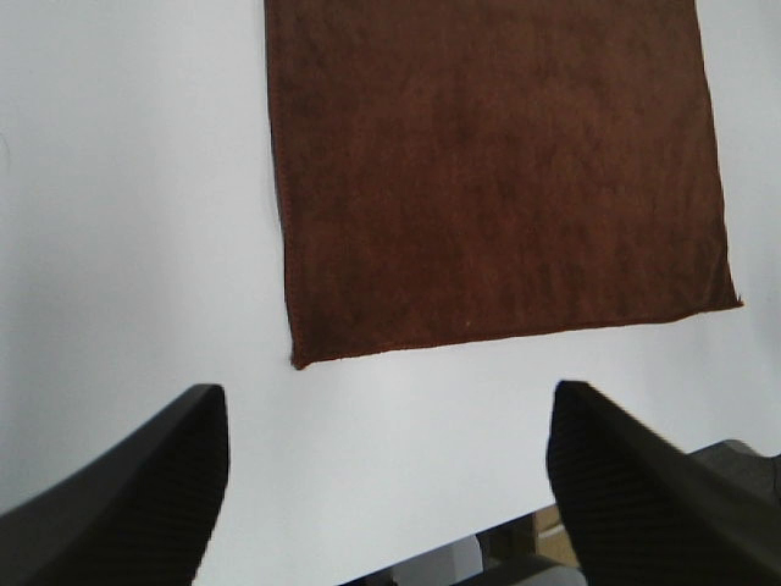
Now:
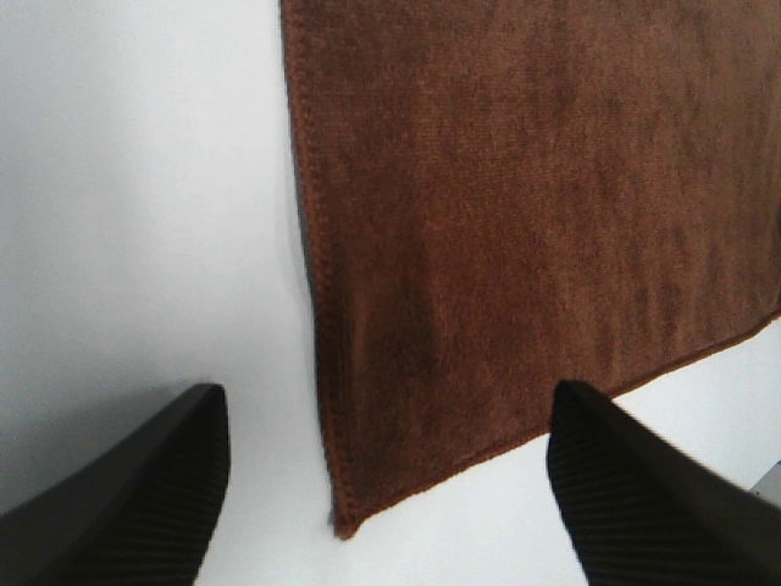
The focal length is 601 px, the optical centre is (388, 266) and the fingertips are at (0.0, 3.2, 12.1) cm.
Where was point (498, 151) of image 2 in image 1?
[412, 162]
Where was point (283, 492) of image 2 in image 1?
[262, 333]
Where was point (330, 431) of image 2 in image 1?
[290, 305]
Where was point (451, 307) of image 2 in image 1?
[375, 250]
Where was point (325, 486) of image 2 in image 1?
[287, 338]
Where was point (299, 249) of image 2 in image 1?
[275, 203]
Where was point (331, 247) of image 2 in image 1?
[293, 203]
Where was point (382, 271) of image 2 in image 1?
[326, 221]
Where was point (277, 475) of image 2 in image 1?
[258, 323]
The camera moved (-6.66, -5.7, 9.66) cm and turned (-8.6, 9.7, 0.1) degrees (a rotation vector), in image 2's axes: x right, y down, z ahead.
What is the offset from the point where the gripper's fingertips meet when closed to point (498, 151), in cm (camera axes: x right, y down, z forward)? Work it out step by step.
Match in image 1: (412, 162)
Lens distortion: small
With the camera's turn undone = (412, 162) rotated by (8.6, -9.7, -0.1) degrees = (308, 64)
Shift in x = 308 − 498 = -190 px
Pixels from centre = 308 − 388 = -80 px
Depth = (focal length × move right − pixels from centre × move ahead) / shift = (601 × (-6.66) − (-80) × 9.66) / (-190) = (-4002.66 − (-772.8)) / (-190) = -3229.86 / (-190) = 17.0 cm
Right of the camera = (x − centre x) × depth / focal length = (498 − 388) × 17.0 / 601 = 3.1 cm
Down from the camera = (y − centre y) × depth / focal length = (151 − 266) × 17.0 / 601 = -3.3 cm
From the fingertips = (right, down, depth) − fingertips = (3.1, -3.3, 17.0) − (0.0, 3.2, 12.1) = (3.1, -6.5, 4.9) cm
Between the fingers? no
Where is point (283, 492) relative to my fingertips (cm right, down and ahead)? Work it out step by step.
Match in image 1: (262, 333)
Lens distortion: small
With the camera's turn undone = (262, 333) rotated by (8.6, -9.7, -0.1) degrees = (152, 244)
Shift in y = 244 − 492 = -248 px
Pixels from centre = 244 − 266 = -22 px
Depth = (focal length × move down − pixels from centre × move ahead) / shift = (601 × (-5.7) − (-22) × 9.66) / (-248) = (-3425.7 − (-212.52)) / (-248) = -3213.18 / (-248) = 13.0 cm
Right of the camera = (x − centre x) × depth / focal length = (283 − 388) × 13.0 / 601 = -2.3 cm
Down from the camera = (y − centre y) × depth / focal length = (492 − 266) × 13.0 / 601 = 4.9 cm
From the fingertips = (right, down, depth) − fingertips = (-2.3, 4.9, 13.0) − (0.0, 3.2, 12.1) = (-2.3, 1.7, 0.9) cm
Between the fingers? no
